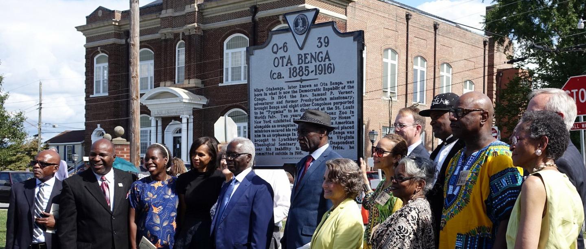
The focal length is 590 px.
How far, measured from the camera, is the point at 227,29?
30.8 meters

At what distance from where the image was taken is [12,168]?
4234 centimetres

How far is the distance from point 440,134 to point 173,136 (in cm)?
2850

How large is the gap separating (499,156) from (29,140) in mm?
57391

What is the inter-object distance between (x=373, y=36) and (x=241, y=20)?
693 cm

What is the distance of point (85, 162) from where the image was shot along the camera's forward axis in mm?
26656

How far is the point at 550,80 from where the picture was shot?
1203 inches

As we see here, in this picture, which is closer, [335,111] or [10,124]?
[335,111]

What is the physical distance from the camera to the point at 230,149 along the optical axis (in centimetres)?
562

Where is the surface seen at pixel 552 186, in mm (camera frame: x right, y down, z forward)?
(1405, 339, 3209)

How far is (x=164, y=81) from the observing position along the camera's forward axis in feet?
109

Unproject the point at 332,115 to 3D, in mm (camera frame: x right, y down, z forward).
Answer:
(480, -106, 7156)

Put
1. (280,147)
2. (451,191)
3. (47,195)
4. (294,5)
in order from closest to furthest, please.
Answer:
(451,191)
(47,195)
(280,147)
(294,5)

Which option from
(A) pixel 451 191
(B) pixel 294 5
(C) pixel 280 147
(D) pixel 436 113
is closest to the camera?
(A) pixel 451 191

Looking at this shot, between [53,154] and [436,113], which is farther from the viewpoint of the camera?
[53,154]

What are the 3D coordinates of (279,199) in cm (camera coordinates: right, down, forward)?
(-15, 83, 657)

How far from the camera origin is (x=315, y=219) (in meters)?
5.29

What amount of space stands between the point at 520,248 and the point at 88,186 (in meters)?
4.46

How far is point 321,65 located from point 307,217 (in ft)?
8.57

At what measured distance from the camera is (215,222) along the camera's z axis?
548 centimetres

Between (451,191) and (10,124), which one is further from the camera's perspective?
(10,124)

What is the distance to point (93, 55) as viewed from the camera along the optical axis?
36.7m

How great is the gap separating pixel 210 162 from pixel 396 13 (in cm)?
2852
